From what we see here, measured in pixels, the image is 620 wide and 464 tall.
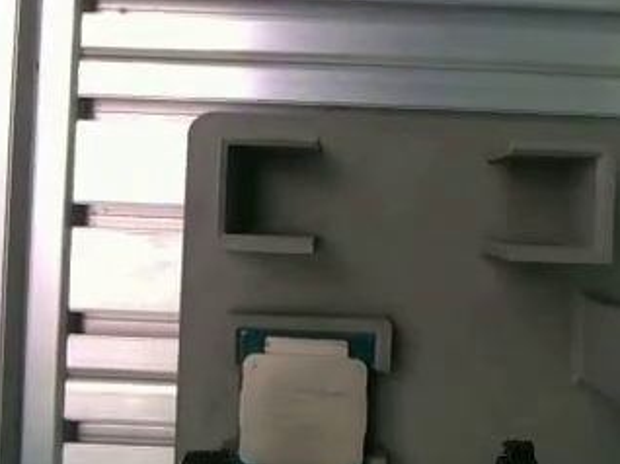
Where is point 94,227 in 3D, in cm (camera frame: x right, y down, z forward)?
(-8.0, -0.2, 29.0)

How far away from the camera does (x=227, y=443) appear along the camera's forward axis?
281mm

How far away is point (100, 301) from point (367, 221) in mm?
103

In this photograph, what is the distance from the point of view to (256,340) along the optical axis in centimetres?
26.9

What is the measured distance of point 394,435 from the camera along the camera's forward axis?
11.13 inches

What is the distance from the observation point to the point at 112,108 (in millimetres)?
288

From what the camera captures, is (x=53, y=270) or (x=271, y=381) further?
(x=53, y=270)

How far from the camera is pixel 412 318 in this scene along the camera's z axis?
0.922 feet

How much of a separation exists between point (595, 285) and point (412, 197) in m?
0.07

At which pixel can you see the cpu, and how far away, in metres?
(303,408), 0.268 metres

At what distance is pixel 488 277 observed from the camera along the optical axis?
0.28m

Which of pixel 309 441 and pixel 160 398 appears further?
pixel 160 398

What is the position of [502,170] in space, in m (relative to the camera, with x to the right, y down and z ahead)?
(0.069, -0.022, 0.279)

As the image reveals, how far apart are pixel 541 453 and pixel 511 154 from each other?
111 mm

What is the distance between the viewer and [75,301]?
29.0cm

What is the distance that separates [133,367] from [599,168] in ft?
0.58

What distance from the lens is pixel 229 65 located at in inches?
11.20
